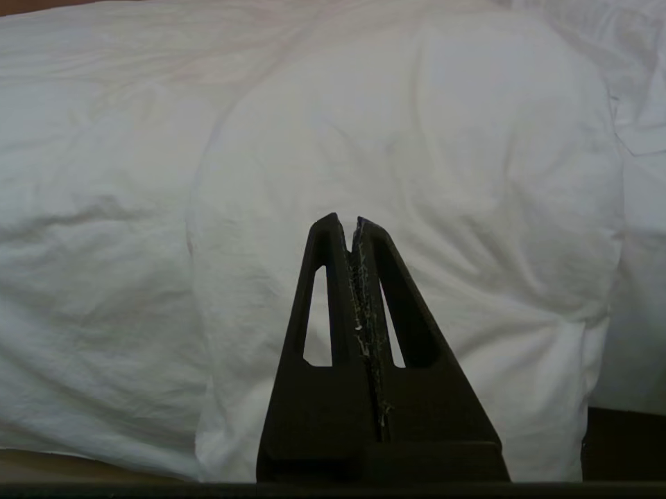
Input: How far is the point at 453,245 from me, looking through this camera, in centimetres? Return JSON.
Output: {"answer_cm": 36.1}
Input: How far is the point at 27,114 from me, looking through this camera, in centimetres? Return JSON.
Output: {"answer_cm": 53.3}
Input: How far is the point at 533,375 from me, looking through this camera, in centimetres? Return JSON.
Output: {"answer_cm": 37.0}
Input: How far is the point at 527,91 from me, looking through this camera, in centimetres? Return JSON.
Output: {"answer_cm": 37.9}
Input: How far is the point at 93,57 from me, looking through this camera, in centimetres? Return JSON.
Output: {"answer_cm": 79.9}
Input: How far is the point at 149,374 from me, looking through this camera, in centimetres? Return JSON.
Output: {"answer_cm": 48.1}
